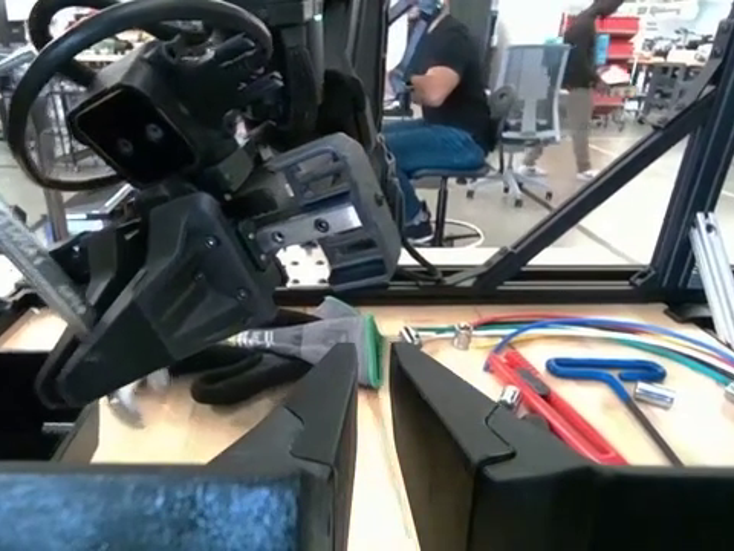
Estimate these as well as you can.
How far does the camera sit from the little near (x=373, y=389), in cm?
41.9 cm
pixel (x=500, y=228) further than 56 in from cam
Yes
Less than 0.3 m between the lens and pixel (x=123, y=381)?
Yes
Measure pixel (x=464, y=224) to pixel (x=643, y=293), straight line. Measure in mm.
2664 mm
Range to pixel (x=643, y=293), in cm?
58.9 cm
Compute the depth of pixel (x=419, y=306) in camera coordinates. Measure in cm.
55.8 cm
